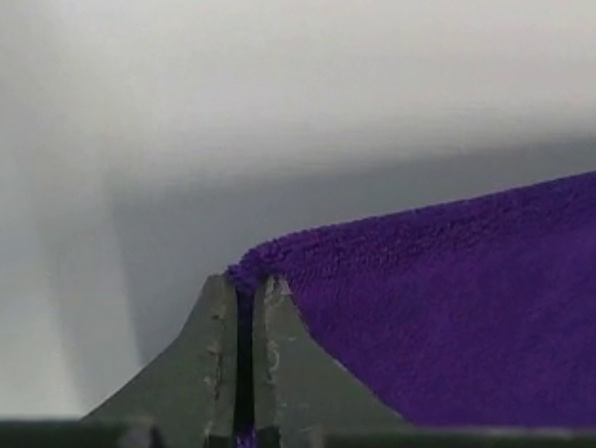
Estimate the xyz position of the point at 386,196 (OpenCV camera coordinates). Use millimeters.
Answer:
(24, -8, 207)

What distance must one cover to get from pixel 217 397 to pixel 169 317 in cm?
9.1

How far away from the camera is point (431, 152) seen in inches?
8.41

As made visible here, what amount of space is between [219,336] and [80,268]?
6.7 centimetres

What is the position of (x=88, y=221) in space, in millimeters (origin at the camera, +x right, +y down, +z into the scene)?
(-47, -1, 164)

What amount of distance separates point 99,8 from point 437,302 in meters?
0.11

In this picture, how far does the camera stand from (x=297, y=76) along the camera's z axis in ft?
0.62

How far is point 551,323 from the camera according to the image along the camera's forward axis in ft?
0.71

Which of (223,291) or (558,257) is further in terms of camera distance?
(558,257)

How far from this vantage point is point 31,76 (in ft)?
0.51

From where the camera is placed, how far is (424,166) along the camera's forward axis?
0.698ft

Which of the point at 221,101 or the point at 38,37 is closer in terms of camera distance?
the point at 38,37

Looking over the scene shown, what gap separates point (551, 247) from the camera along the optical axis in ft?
0.69

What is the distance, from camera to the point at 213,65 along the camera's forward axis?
177mm

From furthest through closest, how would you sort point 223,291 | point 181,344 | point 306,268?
point 306,268, point 223,291, point 181,344

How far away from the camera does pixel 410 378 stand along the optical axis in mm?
188

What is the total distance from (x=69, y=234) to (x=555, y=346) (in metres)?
0.14

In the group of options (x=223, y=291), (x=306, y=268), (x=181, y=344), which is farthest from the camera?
(x=306, y=268)

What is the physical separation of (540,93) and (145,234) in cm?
13.4

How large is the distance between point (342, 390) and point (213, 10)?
11.3 cm

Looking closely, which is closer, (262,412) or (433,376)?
(262,412)

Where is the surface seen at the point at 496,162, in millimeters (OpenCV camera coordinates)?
(60, -19, 227)

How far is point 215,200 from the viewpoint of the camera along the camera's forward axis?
180mm
